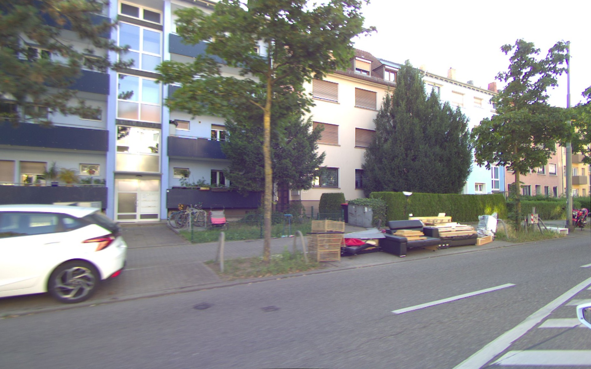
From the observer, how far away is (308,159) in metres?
15.8

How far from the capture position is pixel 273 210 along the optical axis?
52.2 feet

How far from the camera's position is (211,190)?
691 inches

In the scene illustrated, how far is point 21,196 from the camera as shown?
44.2 feet

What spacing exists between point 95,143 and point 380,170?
1636 centimetres

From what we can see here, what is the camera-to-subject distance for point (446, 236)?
9863 mm

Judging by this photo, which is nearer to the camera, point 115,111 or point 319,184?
point 115,111

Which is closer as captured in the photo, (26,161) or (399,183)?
(26,161)

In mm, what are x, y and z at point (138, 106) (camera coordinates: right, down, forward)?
(-8901, -4286, 16888)

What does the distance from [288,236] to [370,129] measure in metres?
15.2

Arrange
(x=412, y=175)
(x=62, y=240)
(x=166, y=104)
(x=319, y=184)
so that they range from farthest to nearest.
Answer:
(x=319, y=184)
(x=412, y=175)
(x=166, y=104)
(x=62, y=240)

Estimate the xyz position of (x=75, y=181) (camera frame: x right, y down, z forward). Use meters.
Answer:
(-11.13, -0.24, 15.17)

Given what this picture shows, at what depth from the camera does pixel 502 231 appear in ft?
38.9

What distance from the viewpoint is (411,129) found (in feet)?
63.7

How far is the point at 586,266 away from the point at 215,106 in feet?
27.9

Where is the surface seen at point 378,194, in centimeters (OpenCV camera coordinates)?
(412, 40, 1552)

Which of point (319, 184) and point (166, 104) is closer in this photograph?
point (166, 104)

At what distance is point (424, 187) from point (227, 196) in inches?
475

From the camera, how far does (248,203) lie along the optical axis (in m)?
18.6

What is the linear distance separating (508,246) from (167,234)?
12027 mm

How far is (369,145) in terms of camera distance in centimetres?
2287

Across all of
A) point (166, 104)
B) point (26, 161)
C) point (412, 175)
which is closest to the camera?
point (166, 104)

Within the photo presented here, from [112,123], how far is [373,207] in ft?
45.7
